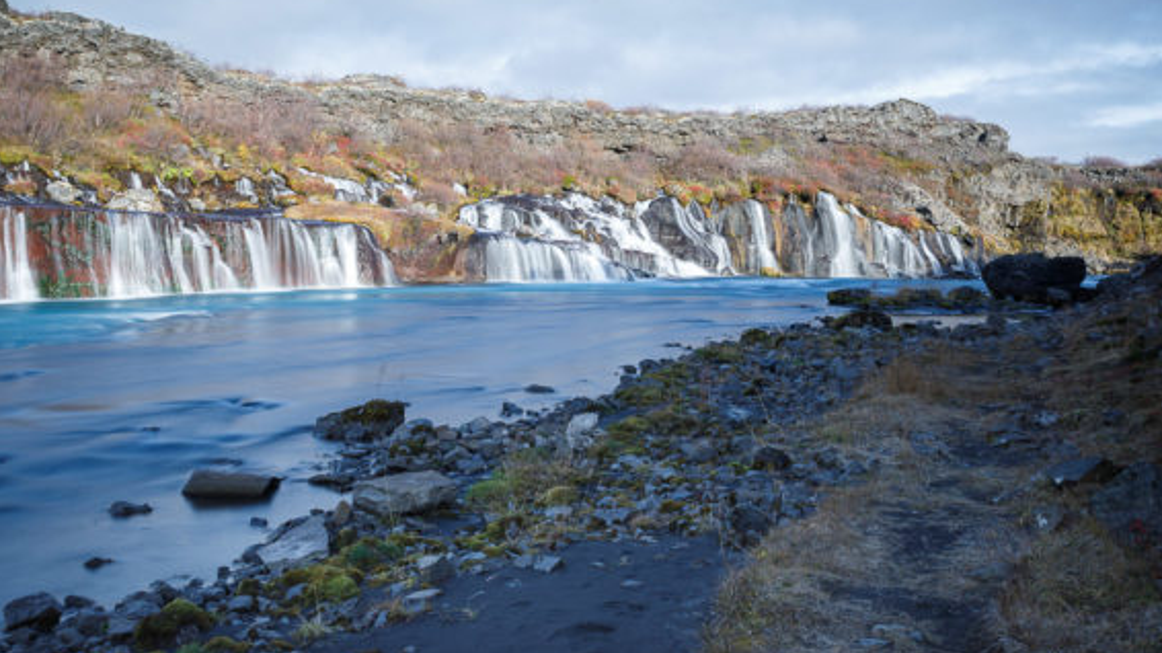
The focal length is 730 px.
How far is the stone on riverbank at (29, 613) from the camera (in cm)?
423.0
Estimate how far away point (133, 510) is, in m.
6.34
